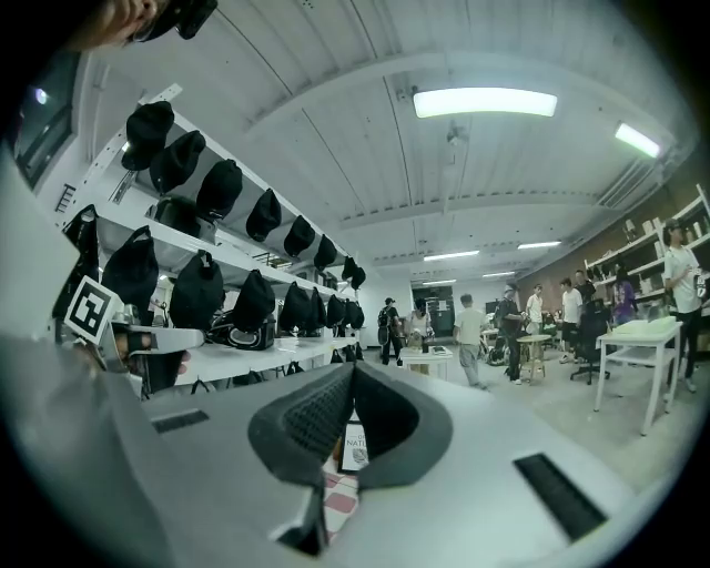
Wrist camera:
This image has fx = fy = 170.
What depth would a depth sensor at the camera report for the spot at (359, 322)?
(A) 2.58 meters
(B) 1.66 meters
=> B
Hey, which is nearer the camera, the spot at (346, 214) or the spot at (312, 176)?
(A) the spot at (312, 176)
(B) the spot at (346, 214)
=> A
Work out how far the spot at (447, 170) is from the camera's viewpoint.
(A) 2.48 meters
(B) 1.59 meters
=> B
